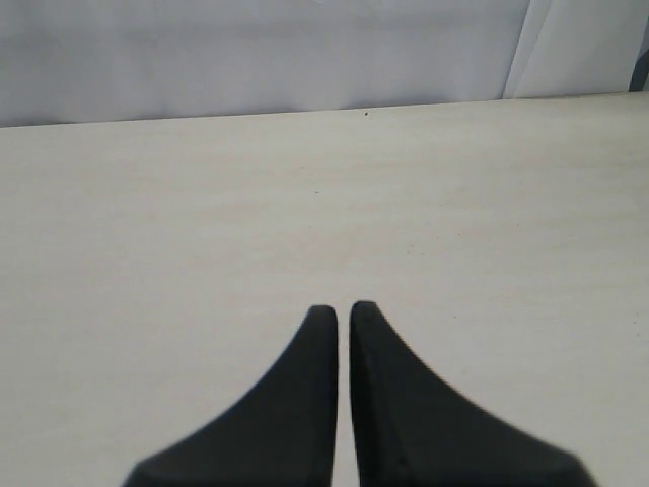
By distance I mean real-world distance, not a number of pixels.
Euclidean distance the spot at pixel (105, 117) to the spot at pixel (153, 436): 0.540 meters
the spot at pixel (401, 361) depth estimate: 0.091 meters
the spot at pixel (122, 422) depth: 0.317 meters
